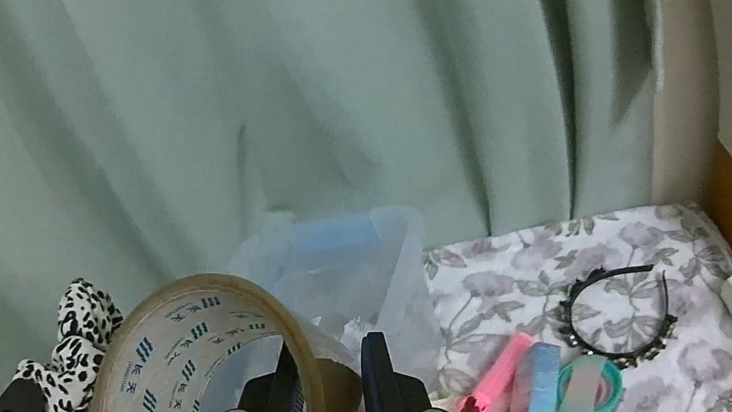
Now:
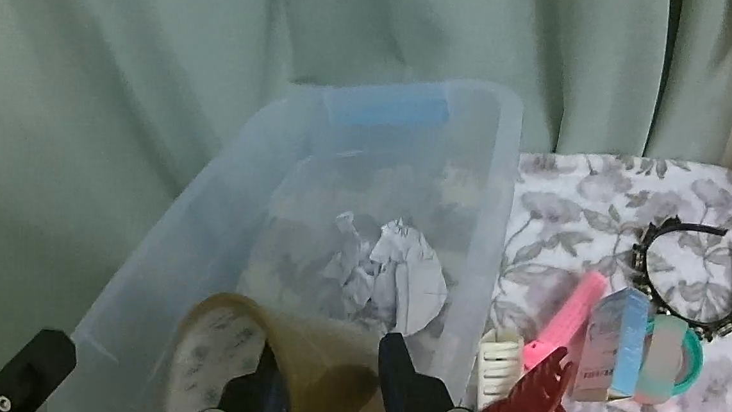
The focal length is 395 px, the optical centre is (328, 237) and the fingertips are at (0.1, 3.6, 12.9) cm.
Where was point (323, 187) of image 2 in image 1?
[298, 297]
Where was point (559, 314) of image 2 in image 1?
[491, 371]
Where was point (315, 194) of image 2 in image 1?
[293, 304]
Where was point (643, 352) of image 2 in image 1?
[560, 389]
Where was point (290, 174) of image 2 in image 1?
[272, 290]
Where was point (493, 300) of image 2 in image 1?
[441, 369]
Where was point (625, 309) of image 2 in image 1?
[537, 359]
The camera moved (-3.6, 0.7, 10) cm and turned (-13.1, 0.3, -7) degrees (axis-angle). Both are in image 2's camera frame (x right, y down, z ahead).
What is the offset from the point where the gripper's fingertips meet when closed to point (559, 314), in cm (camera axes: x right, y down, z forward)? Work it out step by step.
Same point in image 1: (491, 371)
Lens distortion: too large to triangulate
Depth ≈ 26.0 cm
Right of the camera ≈ 17.7 cm
Down from the camera ≈ 5.9 cm
From the fingertips = (right, down, depth) − fingertips = (17.7, 5.9, 26.0) − (0.1, 3.6, 12.9) = (17.6, 2.3, 13.1) cm
Is that point where the fingertips would close? no
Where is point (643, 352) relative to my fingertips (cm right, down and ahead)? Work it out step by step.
Same point in image 1: (560, 389)
Lens distortion: too large to triangulate
Depth ≈ 20.5 cm
Right of the camera ≈ 22.5 cm
Down from the camera ≈ 8.2 cm
From the fingertips = (right, down, depth) − fingertips = (22.5, 8.2, 20.5) − (0.1, 3.6, 12.9) = (22.4, 4.6, 7.6) cm
Is that point where the fingertips would close? no
